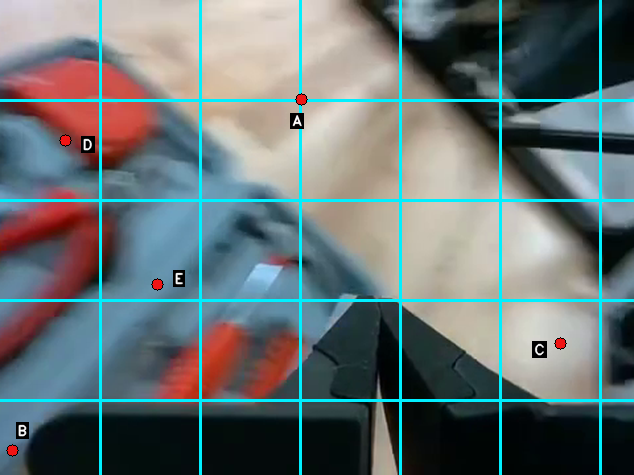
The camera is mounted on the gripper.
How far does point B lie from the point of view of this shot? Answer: Approximately 6.4 inches.
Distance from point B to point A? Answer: Straight line: 12.5 inches.
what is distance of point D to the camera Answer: I'd estimate 8.7 inches.
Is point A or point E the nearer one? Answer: Closer: point E
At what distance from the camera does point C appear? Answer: 16.9 inches.
